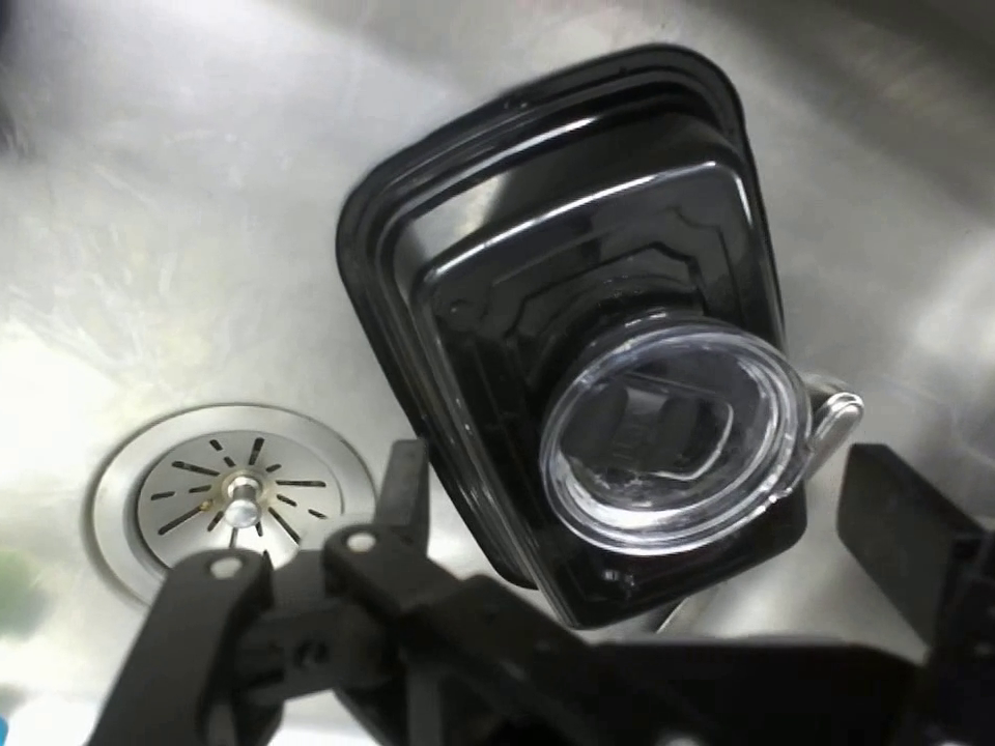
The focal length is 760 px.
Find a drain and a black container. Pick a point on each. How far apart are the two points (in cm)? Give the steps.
Drain: pixel (238, 478), depth ≈ 30.2 cm
Black container: pixel (562, 219), depth ≈ 21.7 cm
Difference across the image ≈ 14.9 cm
Depth difference = 30.2 - 21.7 = 8.5 cm
Distance = √(difference across the image² + depth difference²) = √(14.9² + 8.5²) = 17.2 cm
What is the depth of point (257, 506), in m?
0.31
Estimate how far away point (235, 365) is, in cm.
27.7
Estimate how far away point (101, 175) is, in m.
0.23
